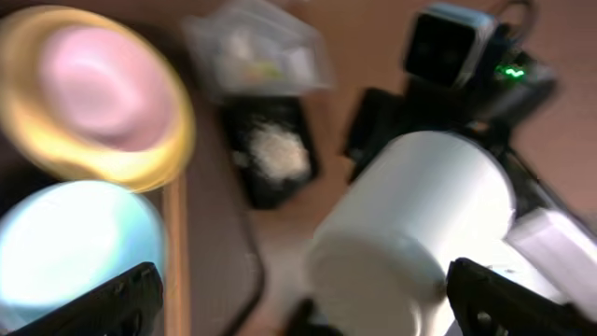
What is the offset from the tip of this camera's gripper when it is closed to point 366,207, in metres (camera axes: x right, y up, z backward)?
(0.024, 0.020, -0.014)

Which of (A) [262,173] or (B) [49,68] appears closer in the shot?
(B) [49,68]

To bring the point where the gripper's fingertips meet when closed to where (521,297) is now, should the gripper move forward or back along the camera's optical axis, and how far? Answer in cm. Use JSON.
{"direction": "back", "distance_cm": 2.9}

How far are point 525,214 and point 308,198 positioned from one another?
0.463 metres

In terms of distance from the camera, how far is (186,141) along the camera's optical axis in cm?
39.2

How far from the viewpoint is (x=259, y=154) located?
0.553 m

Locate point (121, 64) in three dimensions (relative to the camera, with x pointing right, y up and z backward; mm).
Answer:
(-200, 115, -335)

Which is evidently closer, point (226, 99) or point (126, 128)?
point (126, 128)

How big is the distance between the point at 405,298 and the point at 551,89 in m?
0.237

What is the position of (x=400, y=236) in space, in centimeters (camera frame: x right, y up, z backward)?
(3.2, -2.2, -9.8)

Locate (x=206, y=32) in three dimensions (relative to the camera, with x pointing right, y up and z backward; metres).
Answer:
(-0.151, 0.218, -0.483)

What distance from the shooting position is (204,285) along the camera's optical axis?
37.9 cm

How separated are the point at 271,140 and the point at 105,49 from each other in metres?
0.331

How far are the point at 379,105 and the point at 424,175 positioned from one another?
108 mm

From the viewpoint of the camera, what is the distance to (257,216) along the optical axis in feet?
1.686

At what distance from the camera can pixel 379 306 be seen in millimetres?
107

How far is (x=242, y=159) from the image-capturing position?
50.2 centimetres

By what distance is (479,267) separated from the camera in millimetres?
81

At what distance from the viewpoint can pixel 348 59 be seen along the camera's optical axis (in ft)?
3.043

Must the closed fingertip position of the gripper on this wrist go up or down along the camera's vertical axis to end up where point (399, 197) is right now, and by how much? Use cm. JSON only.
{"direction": "up", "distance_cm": 2.3}

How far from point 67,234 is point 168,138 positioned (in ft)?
0.492

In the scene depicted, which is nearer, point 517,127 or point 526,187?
point 517,127

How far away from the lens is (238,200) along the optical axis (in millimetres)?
473

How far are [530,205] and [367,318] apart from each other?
0.248m

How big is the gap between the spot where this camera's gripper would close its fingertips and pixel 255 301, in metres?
0.404

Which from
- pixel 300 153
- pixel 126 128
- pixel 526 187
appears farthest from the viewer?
pixel 300 153

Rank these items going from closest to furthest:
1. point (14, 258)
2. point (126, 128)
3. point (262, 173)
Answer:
point (14, 258), point (126, 128), point (262, 173)
